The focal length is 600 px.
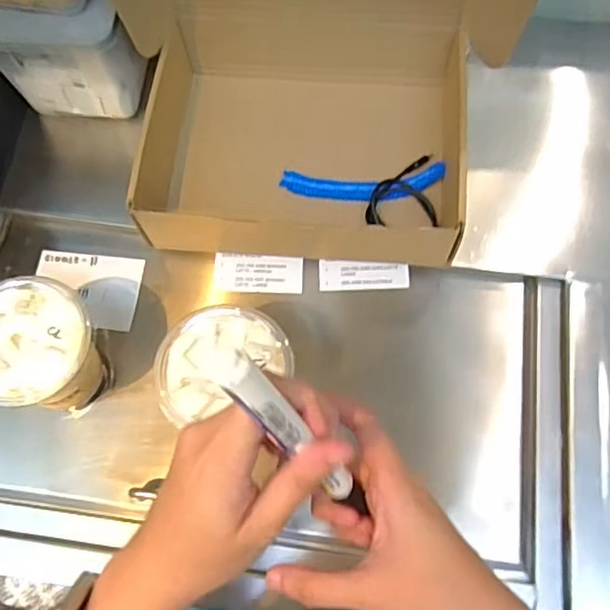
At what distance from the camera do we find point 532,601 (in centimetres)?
43.5

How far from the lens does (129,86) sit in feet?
1.872

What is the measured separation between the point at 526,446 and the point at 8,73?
54.9 cm

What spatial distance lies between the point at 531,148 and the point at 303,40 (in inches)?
15.32

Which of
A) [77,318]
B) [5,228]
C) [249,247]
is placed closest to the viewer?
[77,318]

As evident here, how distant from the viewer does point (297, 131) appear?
2.072ft

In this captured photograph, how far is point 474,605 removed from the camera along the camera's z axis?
0.266m

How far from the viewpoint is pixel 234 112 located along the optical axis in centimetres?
61.2

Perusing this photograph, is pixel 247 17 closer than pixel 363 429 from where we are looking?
No

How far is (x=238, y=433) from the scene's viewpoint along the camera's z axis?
245mm

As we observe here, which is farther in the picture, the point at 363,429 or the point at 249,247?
the point at 249,247

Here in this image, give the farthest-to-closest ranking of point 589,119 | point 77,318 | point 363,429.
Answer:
point 589,119, point 77,318, point 363,429

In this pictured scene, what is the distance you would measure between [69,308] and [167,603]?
0.788ft

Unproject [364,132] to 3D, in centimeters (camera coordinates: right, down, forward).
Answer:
(6.2, -18.0, 62.7)

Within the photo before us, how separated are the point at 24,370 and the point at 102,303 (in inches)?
4.99

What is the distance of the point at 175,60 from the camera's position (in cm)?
55.6

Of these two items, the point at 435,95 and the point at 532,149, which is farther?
the point at 532,149

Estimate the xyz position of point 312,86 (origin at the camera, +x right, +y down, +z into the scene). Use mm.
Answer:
(8, -219, 607)

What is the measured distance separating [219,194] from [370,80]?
192 millimetres

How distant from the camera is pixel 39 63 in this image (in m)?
0.539

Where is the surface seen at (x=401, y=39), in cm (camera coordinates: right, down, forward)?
(8.9, -24.4, 55.6)

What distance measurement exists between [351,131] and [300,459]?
45.2 cm

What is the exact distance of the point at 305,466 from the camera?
25.2cm
